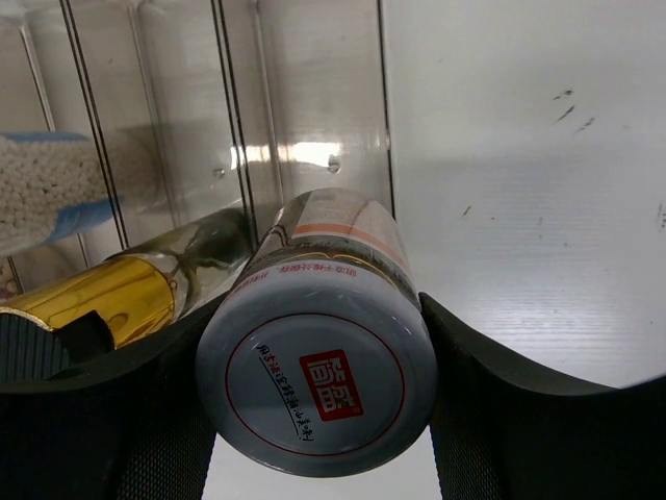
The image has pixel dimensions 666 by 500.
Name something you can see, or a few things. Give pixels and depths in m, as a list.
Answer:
- amber bottle (114,297): 0.160 m
- white red-marked cap bottle (317,388): 0.100 m

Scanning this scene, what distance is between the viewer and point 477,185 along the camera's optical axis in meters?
0.261

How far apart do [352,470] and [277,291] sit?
0.056 m

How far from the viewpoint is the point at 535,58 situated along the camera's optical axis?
0.238 meters

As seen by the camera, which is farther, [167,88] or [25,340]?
[167,88]

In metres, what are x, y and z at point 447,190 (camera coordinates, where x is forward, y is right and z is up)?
(0.264, 0.069, 0.037)

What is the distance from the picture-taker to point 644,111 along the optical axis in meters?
0.238

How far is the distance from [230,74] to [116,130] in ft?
0.304

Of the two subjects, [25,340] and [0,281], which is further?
[0,281]

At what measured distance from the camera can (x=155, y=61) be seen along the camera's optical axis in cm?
26.6

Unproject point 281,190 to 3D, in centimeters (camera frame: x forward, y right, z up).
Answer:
(27.8, -4.1, 3.9)

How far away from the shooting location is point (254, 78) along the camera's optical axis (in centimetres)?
26.1

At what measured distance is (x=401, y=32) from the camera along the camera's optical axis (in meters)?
0.244

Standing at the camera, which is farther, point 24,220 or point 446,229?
point 446,229

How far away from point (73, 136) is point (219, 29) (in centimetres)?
10.9

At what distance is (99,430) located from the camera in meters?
0.064

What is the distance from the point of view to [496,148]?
25.4cm

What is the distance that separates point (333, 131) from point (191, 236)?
110 mm
